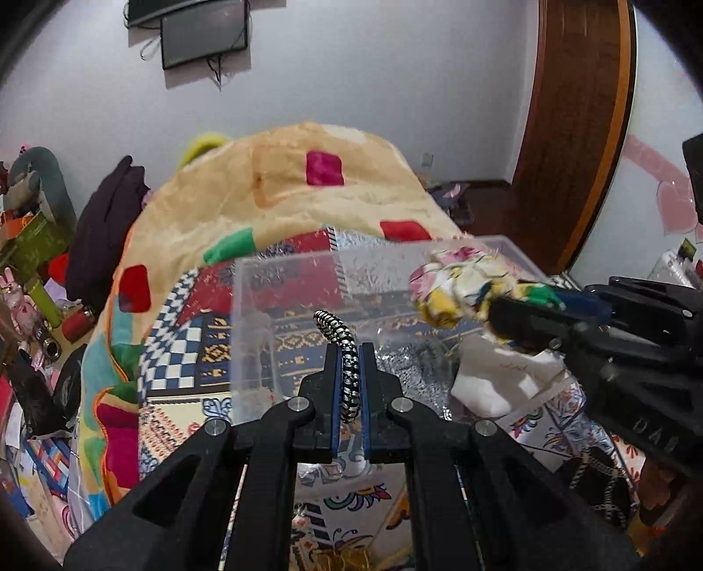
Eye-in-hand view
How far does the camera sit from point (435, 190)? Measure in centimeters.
~127.8cm
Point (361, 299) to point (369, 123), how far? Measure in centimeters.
~137.4cm
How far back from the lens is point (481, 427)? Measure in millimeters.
~62mm
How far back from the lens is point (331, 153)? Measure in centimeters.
~55.8cm
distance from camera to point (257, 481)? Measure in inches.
~1.8in
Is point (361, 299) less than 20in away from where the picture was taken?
yes
